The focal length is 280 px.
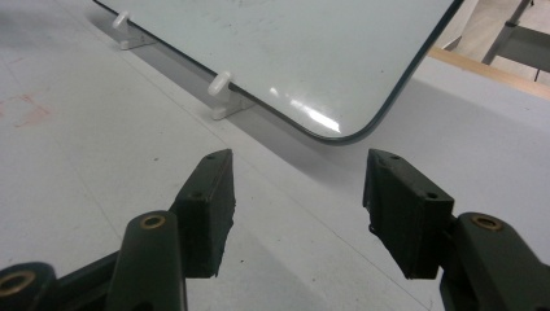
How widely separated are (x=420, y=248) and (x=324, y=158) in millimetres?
143

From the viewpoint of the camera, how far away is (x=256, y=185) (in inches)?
7.48

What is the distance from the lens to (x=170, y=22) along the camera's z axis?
0.269 meters

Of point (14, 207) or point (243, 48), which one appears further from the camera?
point (243, 48)

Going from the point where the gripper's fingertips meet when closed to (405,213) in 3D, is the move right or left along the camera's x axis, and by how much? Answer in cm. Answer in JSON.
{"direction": "right", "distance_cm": 2.6}

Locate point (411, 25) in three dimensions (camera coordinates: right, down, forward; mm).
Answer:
(86, -82, 176)

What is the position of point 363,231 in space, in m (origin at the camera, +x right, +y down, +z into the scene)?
(0.054, 0.046, 0.170)

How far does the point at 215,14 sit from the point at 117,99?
11.5 centimetres

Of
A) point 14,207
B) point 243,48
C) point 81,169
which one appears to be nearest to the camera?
point 14,207

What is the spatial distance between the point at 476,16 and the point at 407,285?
134.12 inches

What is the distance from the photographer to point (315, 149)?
0.720ft

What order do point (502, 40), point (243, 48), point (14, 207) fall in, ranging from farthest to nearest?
point (502, 40) > point (243, 48) > point (14, 207)

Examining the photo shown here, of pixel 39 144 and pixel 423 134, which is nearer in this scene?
pixel 39 144

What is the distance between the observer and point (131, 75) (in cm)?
27.7

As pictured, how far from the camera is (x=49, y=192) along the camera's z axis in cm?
17.6

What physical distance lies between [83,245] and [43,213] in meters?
0.037

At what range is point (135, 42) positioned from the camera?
12.43 inches

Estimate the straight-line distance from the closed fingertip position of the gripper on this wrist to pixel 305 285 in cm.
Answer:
7.0

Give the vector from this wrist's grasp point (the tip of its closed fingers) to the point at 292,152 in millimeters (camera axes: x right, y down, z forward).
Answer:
(5, -9, 103)

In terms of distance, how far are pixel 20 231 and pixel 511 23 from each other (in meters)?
1.833

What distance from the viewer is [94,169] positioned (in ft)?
0.627

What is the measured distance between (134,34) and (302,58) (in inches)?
8.50

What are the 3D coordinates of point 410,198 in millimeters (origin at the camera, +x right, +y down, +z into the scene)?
(36, 11, 73)

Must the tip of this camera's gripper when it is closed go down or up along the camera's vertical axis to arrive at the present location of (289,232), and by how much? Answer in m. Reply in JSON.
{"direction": "down", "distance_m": 0.039}

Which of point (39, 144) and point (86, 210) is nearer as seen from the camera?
point (86, 210)

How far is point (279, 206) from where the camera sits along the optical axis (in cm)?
17.9

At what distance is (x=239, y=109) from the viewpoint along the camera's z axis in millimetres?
245
